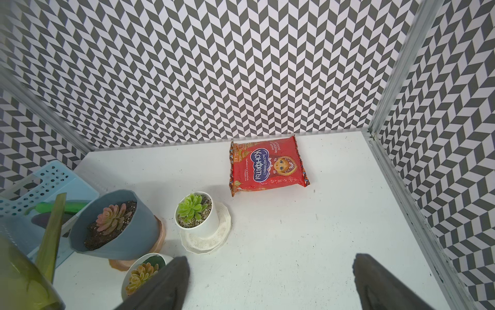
Input: Which way is the green succulent at column 193, row 207 from the gripper, left or right?
Output: left
Input: How do I reposition the tool tip sideways and up or down so it's aimed at the yellow succulent at column 142, row 276, in metres? Leave out the unit. Count right and down as positive.
Output: -0.238, +0.270
Input: What is the remaining forward travel for the fingers to reach the yellow succulent at column 142, row 276, in metres? Leave out the unit.
Output: 0.155
Input: Robot self-check: advance 0.5 m in gripper direction; still short of the green succulent at column 193, row 207?
Output: No
